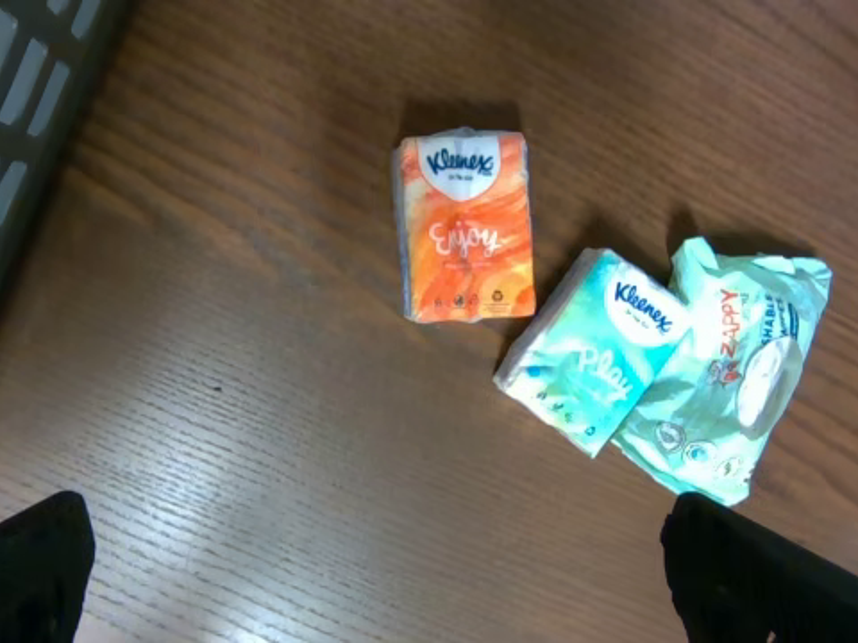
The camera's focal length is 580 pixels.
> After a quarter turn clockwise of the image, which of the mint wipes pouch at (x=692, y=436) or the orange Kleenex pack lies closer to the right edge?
The orange Kleenex pack.
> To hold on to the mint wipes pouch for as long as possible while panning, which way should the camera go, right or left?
Right.
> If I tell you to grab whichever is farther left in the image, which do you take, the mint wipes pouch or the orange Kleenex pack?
The orange Kleenex pack.
